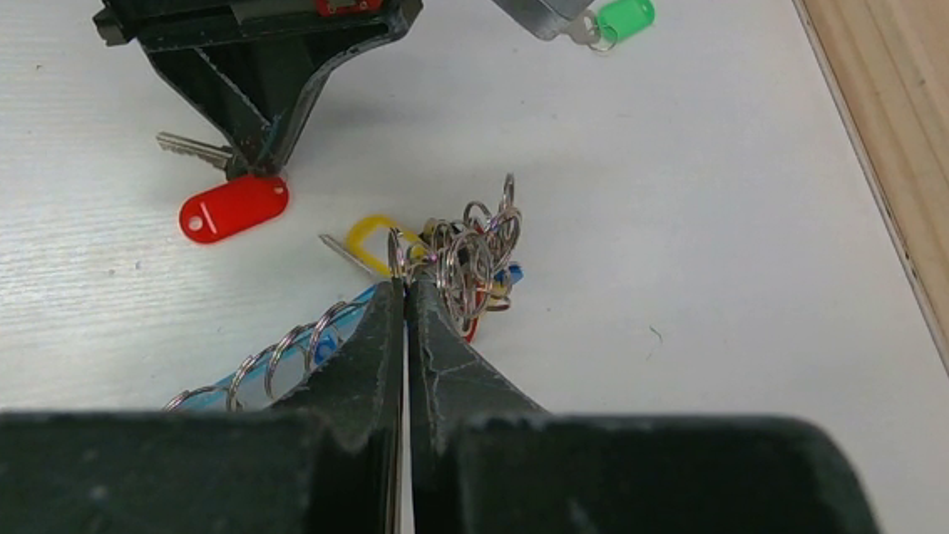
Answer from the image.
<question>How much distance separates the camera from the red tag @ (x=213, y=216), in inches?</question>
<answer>10.9 in</answer>
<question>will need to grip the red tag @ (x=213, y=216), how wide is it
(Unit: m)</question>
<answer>0.021 m</answer>
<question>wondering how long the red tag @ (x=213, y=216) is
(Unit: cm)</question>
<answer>4.7 cm</answer>
